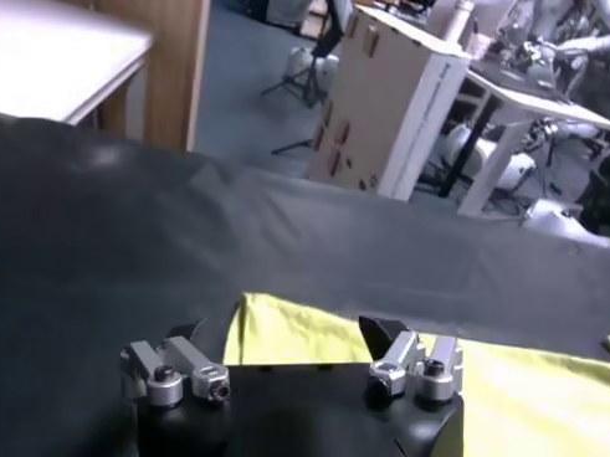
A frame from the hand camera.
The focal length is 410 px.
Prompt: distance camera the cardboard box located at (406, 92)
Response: 1.097 metres

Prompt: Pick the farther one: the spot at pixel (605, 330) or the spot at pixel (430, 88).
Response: the spot at pixel (430, 88)

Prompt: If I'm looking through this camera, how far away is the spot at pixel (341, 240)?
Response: 0.403 metres

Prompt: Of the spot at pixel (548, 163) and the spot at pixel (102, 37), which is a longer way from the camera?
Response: the spot at pixel (548, 163)

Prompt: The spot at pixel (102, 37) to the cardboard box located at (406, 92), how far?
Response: 0.740 metres

